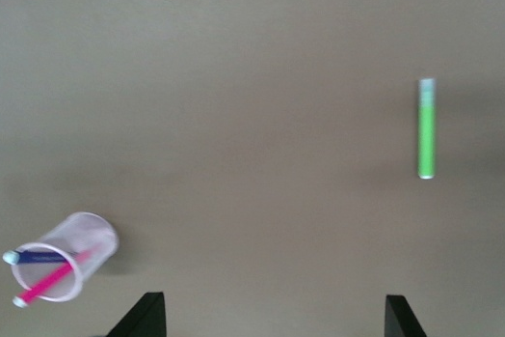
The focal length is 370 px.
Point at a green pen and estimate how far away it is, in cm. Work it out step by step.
Location: (427, 83)
Endpoints: (426, 78), (426, 178)
Size in pixels = 178 - 78 = 100 px
True size: about 13.2 cm
Depth = focal length * true size / size in pixels = 370 * 13.2 / 100 = 48.8 cm
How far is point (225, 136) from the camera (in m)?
0.51
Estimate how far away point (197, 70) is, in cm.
48.0
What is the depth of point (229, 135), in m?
0.51
